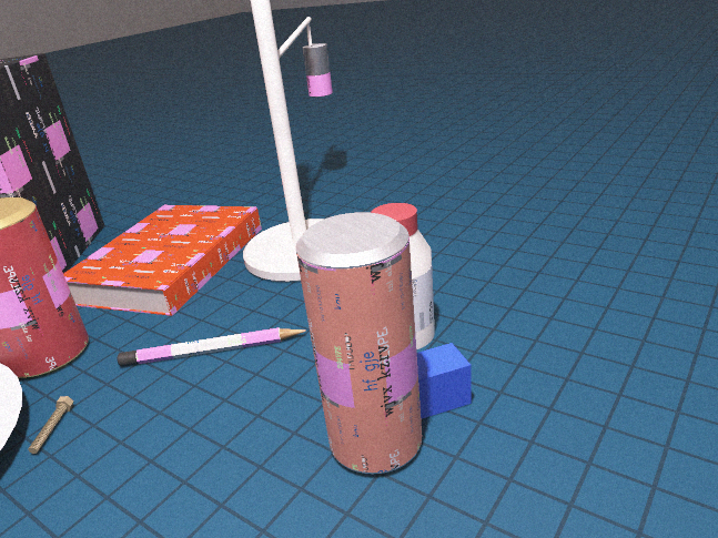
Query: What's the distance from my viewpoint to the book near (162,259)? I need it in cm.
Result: Approx. 51.8 centimeters
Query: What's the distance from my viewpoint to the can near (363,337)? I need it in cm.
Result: Approx. 26.2 centimeters
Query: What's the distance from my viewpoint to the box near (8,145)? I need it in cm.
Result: Approx. 49.9 centimeters
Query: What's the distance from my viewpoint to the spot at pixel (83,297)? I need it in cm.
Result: Approx. 50.4 centimeters
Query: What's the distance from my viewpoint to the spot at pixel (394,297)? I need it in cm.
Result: Approx. 25.9 centimeters
